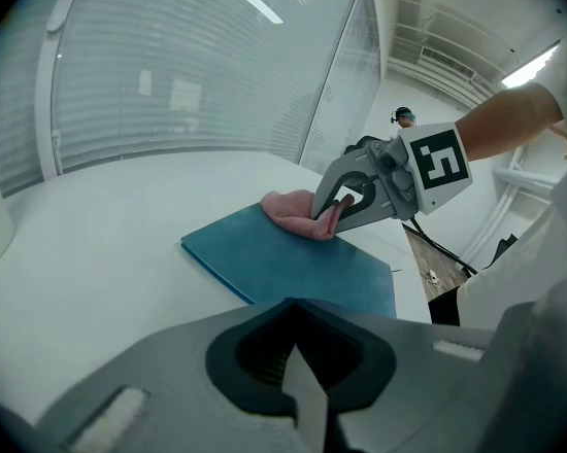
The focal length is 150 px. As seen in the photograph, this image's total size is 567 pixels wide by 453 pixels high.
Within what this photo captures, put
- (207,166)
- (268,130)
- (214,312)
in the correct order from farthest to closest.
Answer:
(268,130) → (207,166) → (214,312)

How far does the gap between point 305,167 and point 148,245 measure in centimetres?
112.5

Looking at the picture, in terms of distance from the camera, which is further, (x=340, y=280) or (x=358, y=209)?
(x=358, y=209)

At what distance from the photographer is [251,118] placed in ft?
1.648

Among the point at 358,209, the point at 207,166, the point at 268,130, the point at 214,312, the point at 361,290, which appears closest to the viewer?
the point at 214,312

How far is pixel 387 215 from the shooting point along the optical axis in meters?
0.168

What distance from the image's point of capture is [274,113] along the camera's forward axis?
57.9 cm

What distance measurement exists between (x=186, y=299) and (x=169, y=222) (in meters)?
0.096

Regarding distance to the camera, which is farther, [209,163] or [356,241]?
[209,163]

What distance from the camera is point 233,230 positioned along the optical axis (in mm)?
168

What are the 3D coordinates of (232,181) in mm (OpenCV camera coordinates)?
(-100, -87, 290)

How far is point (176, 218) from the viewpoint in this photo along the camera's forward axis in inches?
6.35

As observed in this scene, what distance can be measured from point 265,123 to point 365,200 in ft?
1.913

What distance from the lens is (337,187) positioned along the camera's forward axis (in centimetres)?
18.6

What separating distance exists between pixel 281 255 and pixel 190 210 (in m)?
0.128

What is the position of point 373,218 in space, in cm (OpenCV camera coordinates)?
(11.1, -0.9, 17.5)

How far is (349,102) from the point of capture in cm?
116.9

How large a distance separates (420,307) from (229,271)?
235 mm

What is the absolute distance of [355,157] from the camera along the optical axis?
0.552 feet

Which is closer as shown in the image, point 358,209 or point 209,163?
point 358,209

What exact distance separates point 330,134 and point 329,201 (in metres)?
1.293

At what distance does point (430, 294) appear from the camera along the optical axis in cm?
131.3

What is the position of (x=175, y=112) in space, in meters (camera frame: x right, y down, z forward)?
(-0.274, -0.285, 0.297)
